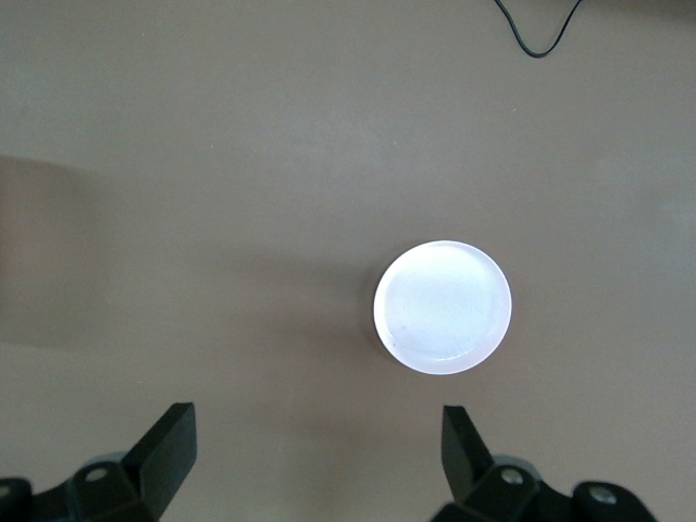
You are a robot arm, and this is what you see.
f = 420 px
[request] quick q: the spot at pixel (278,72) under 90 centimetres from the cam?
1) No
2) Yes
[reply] 2)
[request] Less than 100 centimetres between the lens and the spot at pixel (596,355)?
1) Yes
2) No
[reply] 1)
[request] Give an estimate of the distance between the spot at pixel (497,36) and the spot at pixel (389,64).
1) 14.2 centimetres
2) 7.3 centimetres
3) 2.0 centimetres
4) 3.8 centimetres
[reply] 1)
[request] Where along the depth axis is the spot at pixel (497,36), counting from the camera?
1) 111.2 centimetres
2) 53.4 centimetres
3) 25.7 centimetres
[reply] 2)
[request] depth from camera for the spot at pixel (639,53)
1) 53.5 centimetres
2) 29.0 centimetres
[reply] 1)
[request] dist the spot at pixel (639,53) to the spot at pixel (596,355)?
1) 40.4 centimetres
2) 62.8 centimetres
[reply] 1)
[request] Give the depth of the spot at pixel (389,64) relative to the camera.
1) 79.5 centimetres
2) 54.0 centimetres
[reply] 2)
